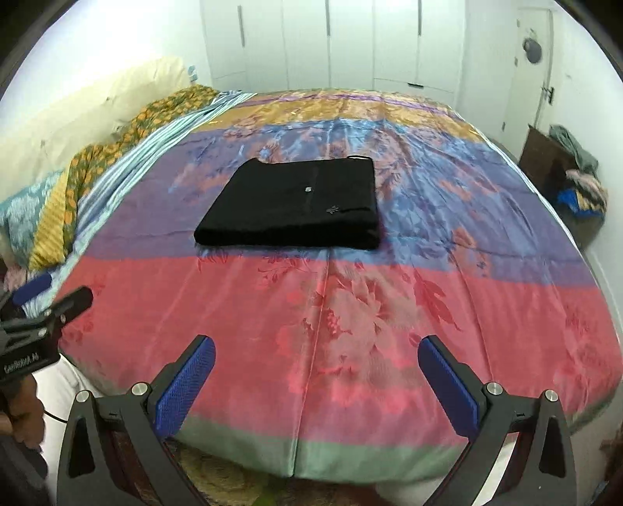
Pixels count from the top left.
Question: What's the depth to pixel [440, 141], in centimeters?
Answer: Close to 62.9 cm.

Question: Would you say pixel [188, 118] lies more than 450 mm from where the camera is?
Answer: Yes

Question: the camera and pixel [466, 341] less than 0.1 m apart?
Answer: No

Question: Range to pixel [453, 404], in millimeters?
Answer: 70 mm or so.

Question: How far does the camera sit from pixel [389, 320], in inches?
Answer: Estimated at 11.0 in.

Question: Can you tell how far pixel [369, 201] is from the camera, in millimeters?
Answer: It's 371 mm away.

